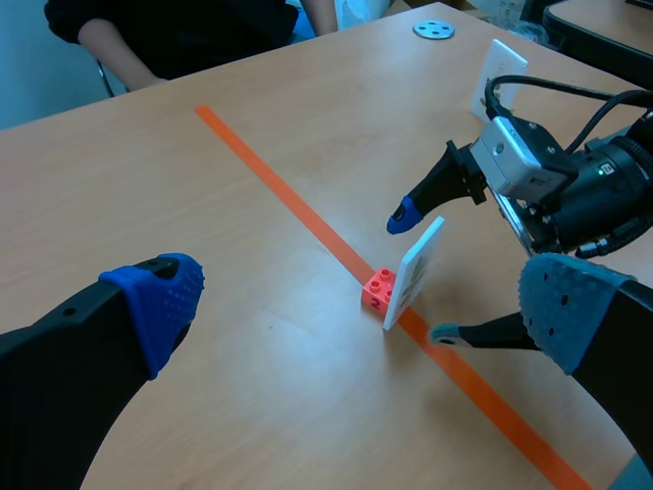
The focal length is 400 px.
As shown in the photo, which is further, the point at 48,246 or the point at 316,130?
the point at 316,130

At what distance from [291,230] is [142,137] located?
25.1 cm

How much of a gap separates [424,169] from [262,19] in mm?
603

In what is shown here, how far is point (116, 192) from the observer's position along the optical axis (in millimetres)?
444

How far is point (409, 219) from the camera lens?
329 mm

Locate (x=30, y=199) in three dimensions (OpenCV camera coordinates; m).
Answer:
(-0.331, -0.058, 0.437)

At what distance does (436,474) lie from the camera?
0.910 feet

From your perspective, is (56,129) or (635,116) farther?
(635,116)

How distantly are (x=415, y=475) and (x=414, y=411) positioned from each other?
4.3cm

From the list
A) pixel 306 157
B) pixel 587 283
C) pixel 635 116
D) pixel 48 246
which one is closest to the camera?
pixel 587 283

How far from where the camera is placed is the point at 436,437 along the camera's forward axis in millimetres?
292

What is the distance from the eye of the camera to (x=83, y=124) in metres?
0.522

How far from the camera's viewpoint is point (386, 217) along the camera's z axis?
0.428 meters

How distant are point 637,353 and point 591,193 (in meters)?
0.194

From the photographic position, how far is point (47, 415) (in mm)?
69

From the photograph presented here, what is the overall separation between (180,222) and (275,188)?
0.109 m

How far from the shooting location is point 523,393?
0.313 meters

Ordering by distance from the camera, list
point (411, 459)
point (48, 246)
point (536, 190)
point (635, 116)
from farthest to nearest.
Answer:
point (635, 116) → point (48, 246) → point (411, 459) → point (536, 190)

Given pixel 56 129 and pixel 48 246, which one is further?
pixel 56 129

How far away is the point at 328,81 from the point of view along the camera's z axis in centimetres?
59.7

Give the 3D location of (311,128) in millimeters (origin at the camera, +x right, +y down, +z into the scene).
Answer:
(-24, -163, 524)

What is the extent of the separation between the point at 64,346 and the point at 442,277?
13.63 inches

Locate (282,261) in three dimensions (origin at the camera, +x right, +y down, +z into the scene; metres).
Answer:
(-0.046, 0.009, 0.389)
